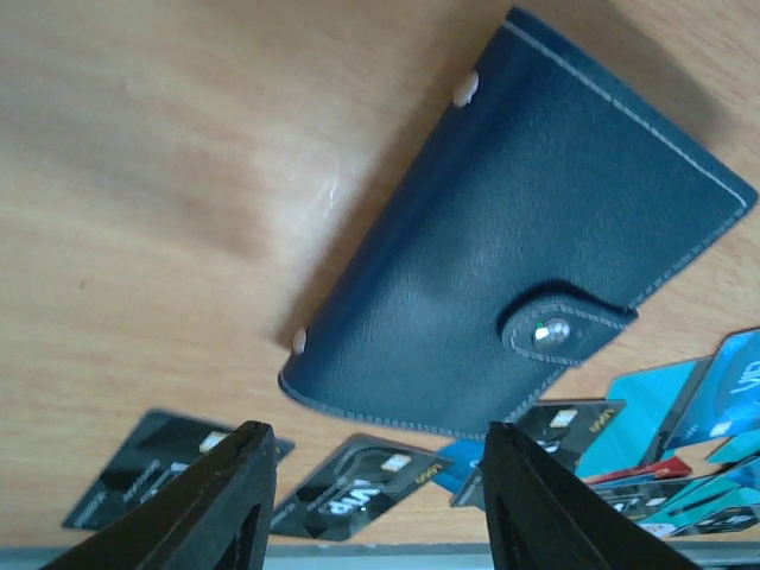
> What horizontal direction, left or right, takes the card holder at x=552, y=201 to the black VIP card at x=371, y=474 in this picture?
left
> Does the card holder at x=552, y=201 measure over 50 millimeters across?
yes
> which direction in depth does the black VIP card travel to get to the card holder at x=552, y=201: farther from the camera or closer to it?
closer
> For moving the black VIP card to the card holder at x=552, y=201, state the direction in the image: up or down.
up
